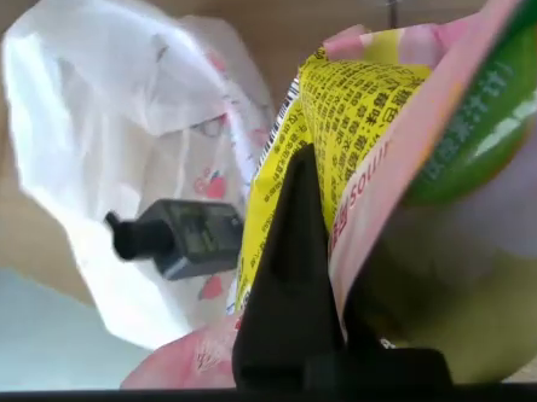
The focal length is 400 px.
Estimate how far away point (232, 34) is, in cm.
41.4
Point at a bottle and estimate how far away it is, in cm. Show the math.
Position in the image: (184, 234)
Edges: (174, 201), (174, 279)
Apparent size = 279 − 201 = 78 px
Physical size ≈ 6.5 cm
Distance from the camera = focal length × physical size / apparent size = 400 × 6.5 / 78 = 33.3 cm
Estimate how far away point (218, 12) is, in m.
0.45
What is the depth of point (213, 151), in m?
0.43
